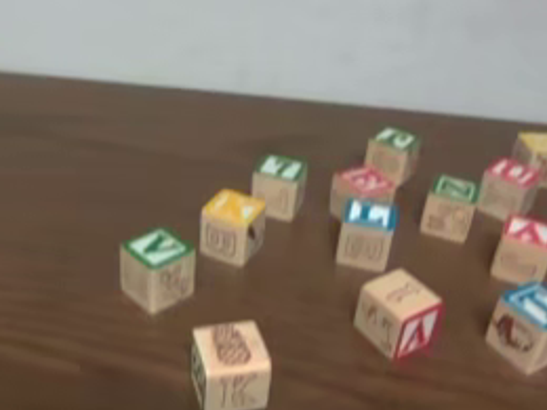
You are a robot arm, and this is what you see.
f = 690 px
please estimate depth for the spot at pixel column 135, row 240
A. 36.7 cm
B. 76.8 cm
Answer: A
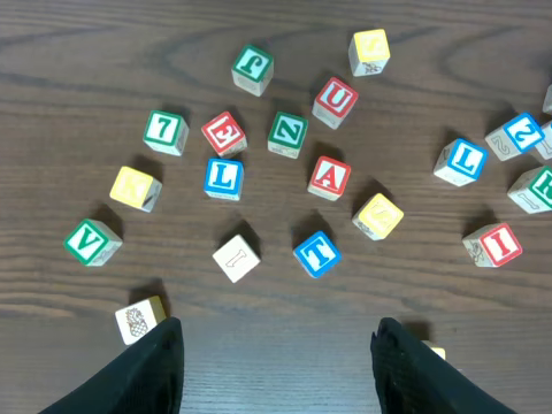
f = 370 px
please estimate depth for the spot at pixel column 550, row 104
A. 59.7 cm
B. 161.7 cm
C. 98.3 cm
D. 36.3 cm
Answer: D
